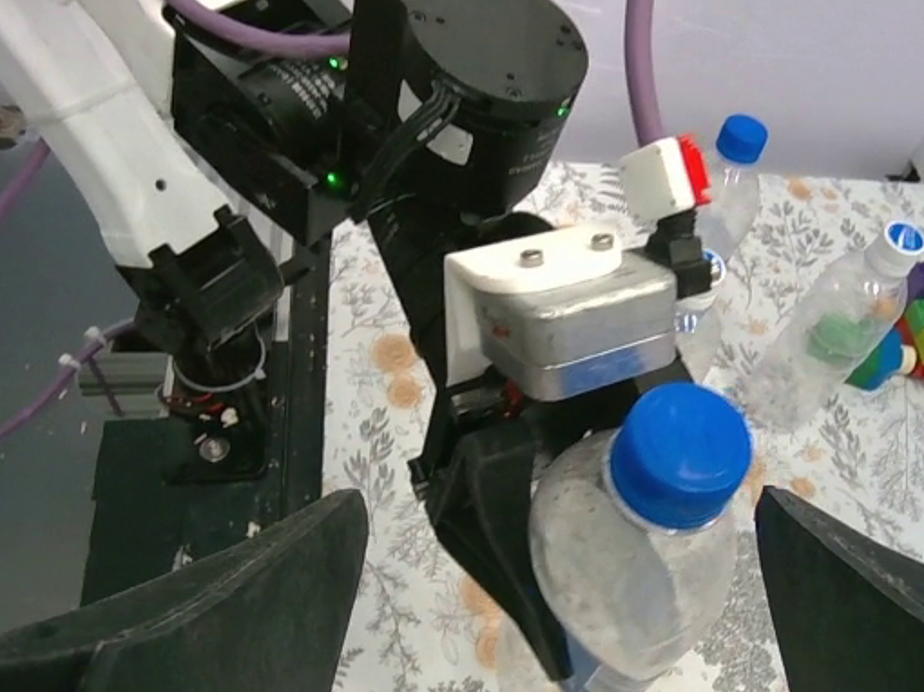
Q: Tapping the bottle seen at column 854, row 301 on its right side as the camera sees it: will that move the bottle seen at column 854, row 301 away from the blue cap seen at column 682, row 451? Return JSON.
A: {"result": "no"}
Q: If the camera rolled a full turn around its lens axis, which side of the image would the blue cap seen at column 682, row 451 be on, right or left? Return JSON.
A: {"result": "right"}
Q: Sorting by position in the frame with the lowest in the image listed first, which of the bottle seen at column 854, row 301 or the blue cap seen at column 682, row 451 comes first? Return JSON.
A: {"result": "the blue cap"}
